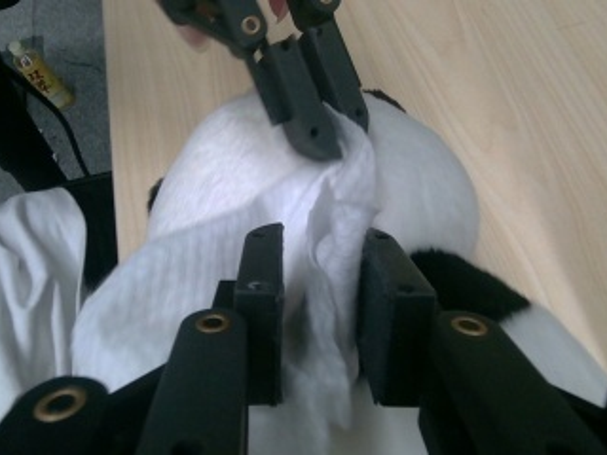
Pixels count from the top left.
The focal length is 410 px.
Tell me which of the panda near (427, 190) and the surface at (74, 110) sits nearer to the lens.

the panda near (427, 190)

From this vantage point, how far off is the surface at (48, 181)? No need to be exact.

50 cm

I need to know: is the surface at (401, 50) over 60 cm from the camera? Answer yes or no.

no

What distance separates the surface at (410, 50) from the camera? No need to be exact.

29 cm

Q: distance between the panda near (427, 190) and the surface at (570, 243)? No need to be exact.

14 cm

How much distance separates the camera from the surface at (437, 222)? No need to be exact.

14 cm

